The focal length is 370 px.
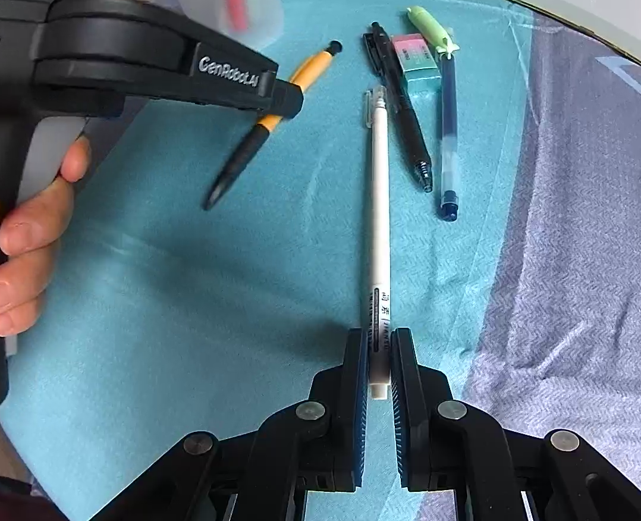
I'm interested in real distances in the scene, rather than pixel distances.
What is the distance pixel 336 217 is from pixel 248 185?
0.051 metres

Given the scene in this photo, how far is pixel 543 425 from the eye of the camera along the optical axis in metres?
0.107

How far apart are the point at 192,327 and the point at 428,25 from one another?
215 mm

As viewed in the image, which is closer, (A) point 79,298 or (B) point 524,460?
(B) point 524,460

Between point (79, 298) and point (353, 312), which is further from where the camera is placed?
point (79, 298)

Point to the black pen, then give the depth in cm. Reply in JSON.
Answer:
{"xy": [399, 100], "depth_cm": 17.4}

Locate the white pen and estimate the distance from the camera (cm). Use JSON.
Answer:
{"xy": [379, 195], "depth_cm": 15.4}

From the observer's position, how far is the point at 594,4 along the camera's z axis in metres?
0.159

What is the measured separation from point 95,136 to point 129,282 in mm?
148

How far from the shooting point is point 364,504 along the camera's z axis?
0.113m

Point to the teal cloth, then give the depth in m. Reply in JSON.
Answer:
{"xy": [173, 314], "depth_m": 0.160}

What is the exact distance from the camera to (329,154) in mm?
177

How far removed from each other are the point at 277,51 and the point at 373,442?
0.791ft

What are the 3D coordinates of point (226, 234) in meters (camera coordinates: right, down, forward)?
(-0.045, -0.012, 0.171)

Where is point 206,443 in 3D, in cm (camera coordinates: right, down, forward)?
(-2.6, 3.9, 7.0)

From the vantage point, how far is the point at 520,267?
0.134 metres

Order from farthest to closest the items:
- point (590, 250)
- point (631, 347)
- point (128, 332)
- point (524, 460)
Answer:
point (128, 332) > point (590, 250) > point (631, 347) > point (524, 460)

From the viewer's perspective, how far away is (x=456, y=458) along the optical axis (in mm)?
66

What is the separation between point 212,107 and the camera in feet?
0.703

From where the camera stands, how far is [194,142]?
0.666 feet
